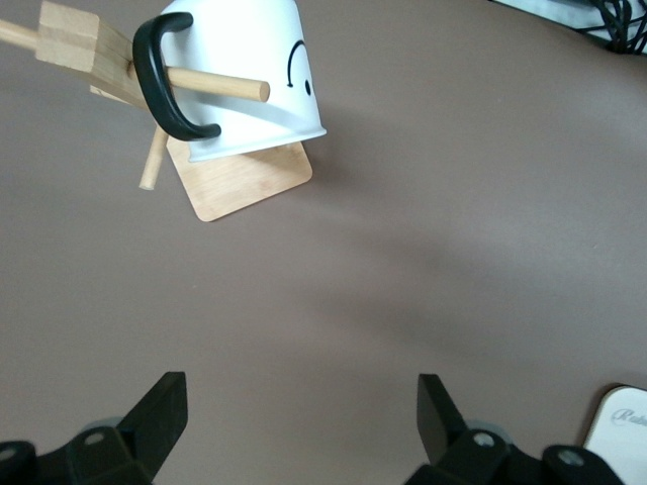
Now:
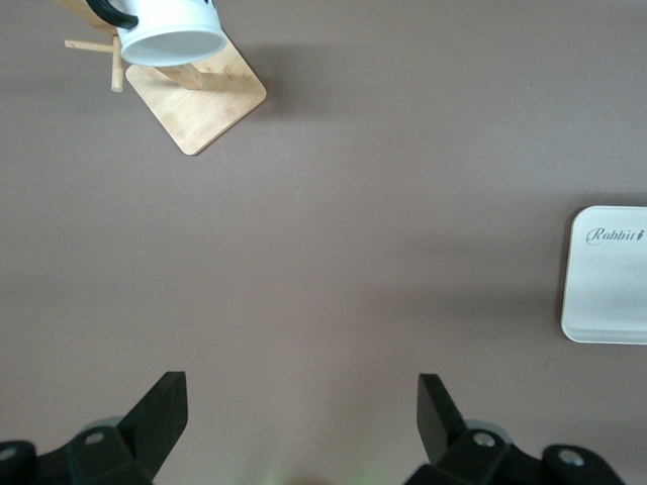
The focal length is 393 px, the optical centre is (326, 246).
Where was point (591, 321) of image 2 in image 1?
out of view
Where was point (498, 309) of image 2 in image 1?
hidden
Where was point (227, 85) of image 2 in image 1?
[271, 155]
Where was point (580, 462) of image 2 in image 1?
on the gripper
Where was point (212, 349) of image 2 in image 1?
hidden
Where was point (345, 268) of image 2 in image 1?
[348, 387]
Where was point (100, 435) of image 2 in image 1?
on the gripper
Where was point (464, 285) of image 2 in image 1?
hidden
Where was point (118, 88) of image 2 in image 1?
[149, 187]
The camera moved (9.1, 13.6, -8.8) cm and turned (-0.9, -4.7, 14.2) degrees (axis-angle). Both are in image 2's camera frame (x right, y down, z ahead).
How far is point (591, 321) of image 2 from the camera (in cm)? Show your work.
Same point in image 1: out of view, so can't triangulate
Depth ≈ 63.0 cm
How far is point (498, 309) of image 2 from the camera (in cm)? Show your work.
Same point in image 1: hidden, so can't triangulate
Depth ≈ 63.7 cm
